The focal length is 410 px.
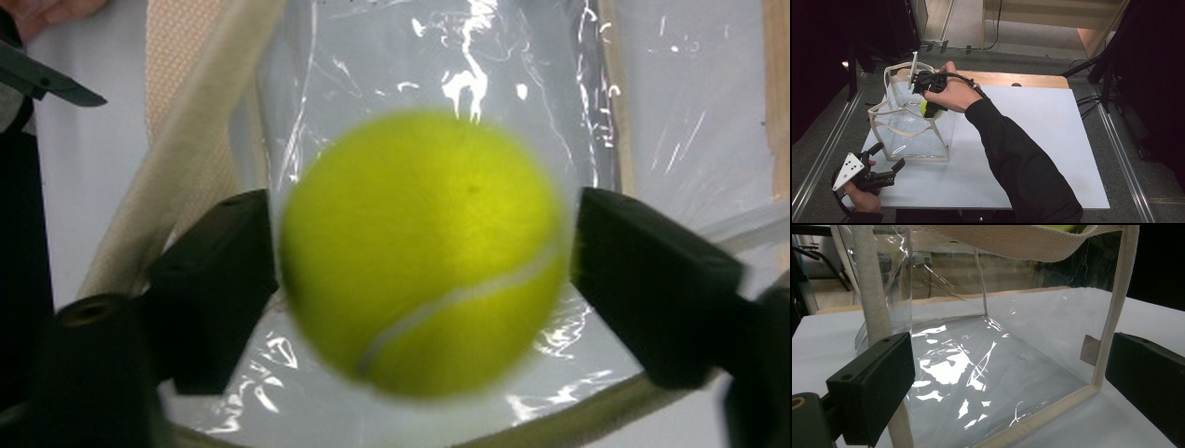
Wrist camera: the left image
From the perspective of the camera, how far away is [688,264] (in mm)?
70

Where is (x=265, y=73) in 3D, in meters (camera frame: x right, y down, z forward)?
(-0.086, -0.100, 0.272)

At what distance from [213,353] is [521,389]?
10.28 inches

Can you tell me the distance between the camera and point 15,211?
1.215 ft

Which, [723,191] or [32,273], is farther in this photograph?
[32,273]

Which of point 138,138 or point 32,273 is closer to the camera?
point 138,138

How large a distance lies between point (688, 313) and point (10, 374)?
51.7cm

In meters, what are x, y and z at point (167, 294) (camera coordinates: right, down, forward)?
(-0.038, 0.012, 0.067)

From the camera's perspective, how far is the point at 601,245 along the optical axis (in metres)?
0.10

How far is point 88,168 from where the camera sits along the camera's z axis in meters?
0.27

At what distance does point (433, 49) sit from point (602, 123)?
0.412 feet

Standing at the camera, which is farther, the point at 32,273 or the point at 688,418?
the point at 32,273

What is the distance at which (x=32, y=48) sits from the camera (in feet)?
0.88

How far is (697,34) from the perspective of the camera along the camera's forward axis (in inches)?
11.22

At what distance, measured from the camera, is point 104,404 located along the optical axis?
0.05 m

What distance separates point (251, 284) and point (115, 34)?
0.27 m

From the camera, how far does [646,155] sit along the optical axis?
0.28 meters

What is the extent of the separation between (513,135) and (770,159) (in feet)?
0.61

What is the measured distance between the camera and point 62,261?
0.27 meters

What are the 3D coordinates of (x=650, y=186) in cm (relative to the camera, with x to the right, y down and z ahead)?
(17.4, -2.6, 28.1)

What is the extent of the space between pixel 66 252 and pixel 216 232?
266mm
